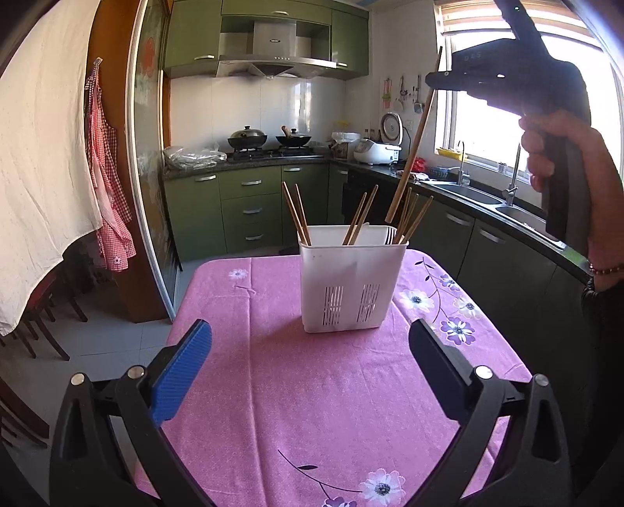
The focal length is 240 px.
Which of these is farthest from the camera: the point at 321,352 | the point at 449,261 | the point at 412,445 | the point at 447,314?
the point at 449,261

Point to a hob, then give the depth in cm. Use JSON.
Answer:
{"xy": [274, 153], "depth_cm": 185.7}

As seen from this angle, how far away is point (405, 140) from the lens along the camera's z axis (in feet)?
5.362

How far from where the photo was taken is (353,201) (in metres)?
1.589

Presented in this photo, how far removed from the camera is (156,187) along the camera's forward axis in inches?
51.25

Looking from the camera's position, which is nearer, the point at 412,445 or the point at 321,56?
the point at 412,445

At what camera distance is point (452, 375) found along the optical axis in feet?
0.223

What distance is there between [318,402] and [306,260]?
0.182 metres

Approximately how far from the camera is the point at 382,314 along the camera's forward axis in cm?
36.0

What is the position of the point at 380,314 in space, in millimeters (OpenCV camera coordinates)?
(111, 93, 359)

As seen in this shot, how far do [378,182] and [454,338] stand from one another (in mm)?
1139

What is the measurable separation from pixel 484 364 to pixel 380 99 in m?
2.186

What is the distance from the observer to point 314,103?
2044 mm

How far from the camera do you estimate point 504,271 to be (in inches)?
27.55

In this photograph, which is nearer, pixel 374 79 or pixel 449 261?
pixel 449 261

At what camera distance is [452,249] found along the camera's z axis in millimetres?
940

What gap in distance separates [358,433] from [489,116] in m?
1.837

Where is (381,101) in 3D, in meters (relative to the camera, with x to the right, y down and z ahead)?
(0.639, -1.378, 1.757)
